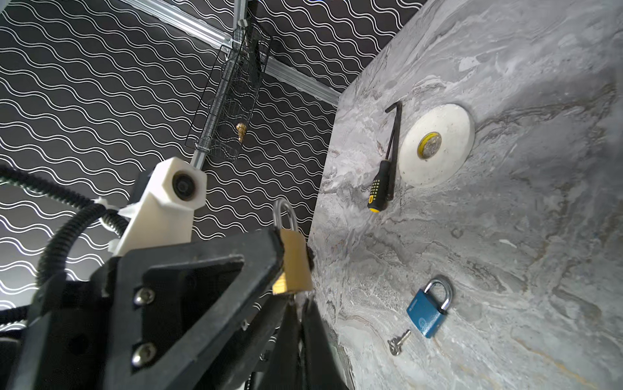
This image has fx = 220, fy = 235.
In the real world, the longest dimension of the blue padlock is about 2.5in.
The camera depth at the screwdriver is 15.3in.
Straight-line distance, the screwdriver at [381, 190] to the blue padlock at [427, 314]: 7.5in.
